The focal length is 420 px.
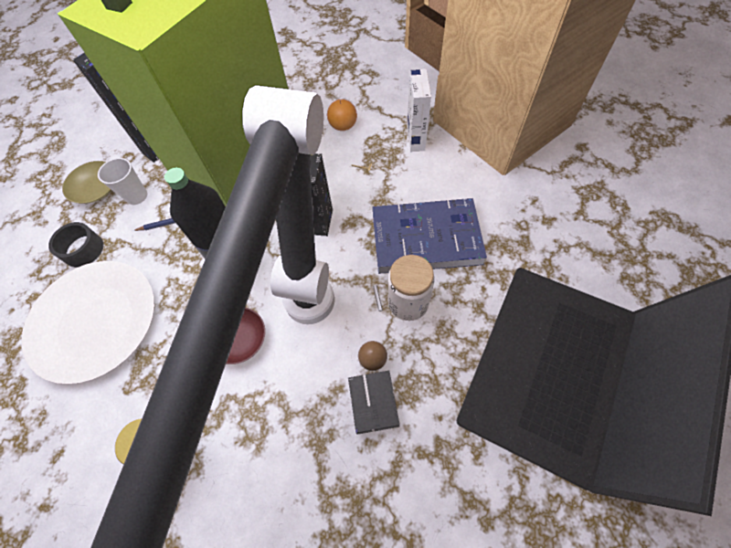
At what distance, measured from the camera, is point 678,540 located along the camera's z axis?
0.661 m

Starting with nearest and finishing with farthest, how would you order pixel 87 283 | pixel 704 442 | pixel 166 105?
pixel 704 442 → pixel 166 105 → pixel 87 283

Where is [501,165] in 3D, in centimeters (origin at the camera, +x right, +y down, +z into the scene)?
(32.3, -25.8, 99.0)

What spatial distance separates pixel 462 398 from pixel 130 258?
0.787 meters

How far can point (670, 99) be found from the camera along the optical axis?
1.093m

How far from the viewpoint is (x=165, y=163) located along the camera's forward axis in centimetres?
90.5

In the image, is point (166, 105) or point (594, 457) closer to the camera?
point (166, 105)

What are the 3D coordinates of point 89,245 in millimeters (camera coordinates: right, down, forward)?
(-614, -64, 923)

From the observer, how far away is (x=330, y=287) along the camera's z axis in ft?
2.804

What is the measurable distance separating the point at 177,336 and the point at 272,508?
426 mm

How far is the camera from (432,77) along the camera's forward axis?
1176 mm

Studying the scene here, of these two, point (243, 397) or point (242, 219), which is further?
point (243, 397)

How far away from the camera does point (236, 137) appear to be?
2.674 feet

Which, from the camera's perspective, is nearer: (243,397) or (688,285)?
(243,397)

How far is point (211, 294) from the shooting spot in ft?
1.502

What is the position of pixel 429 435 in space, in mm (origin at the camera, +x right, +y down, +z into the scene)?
(115, 291, 750)

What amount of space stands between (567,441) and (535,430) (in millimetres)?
56

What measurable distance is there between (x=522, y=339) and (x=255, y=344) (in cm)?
52.8

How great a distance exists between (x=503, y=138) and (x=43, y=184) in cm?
114.6

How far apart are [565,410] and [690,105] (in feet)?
2.962

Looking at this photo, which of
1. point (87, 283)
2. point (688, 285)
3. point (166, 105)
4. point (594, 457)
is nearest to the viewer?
point (166, 105)

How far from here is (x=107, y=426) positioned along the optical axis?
2.570 ft

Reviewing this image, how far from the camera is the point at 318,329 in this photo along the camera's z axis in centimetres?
85.1
